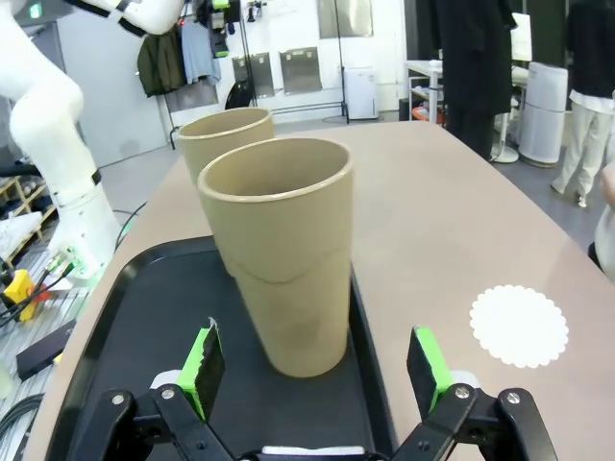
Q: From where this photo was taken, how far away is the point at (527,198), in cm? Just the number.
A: 42.8
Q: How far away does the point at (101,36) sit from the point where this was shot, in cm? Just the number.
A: 289.4
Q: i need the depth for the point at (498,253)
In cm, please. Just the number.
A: 34.3
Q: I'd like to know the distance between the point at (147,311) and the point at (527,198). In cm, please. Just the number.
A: 50.4
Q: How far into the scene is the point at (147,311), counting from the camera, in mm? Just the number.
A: 328
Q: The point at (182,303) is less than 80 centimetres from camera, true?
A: yes
